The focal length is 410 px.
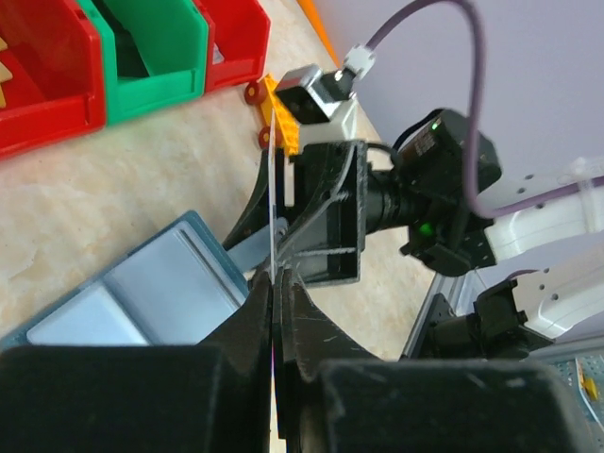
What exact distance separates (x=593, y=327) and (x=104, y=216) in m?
0.857

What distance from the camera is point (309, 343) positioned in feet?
0.273

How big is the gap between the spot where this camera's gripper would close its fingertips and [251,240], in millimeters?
177

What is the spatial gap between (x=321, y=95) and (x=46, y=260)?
0.225 metres

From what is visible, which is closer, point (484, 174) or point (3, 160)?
point (3, 160)

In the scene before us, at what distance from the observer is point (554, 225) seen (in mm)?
365

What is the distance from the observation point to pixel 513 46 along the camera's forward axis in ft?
2.233

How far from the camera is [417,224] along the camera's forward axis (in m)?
0.384

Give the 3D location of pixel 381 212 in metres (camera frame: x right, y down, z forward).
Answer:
(0.066, -0.011, 0.345)

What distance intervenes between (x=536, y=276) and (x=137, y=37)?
0.519 m

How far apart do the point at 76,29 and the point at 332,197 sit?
202mm

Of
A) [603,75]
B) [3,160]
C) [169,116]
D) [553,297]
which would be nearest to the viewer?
[3,160]

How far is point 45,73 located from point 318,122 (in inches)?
8.16

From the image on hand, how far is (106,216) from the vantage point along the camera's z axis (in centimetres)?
30.3

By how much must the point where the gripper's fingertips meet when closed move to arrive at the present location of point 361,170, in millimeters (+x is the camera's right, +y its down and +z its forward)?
(50, -59, 142)

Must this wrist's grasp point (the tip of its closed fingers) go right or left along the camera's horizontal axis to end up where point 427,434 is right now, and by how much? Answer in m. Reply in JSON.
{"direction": "right", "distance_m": 0.017}

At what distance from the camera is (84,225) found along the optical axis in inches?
11.33

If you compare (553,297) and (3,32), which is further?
(553,297)

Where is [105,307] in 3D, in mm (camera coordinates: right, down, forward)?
(-133, 54, 266)

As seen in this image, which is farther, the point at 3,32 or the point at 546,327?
the point at 546,327

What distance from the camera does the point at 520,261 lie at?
817mm

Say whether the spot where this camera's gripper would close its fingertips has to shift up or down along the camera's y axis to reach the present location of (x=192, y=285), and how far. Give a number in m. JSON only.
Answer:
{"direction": "down", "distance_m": 0.026}

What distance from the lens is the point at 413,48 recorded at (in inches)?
29.44

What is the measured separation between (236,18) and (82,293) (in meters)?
0.357

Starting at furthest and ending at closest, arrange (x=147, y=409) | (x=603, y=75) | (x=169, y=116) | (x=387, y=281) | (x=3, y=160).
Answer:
(x=603, y=75)
(x=387, y=281)
(x=169, y=116)
(x=3, y=160)
(x=147, y=409)

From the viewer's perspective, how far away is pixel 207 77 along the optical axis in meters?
0.389

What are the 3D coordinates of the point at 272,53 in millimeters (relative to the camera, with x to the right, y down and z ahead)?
(-45, -257, 602)
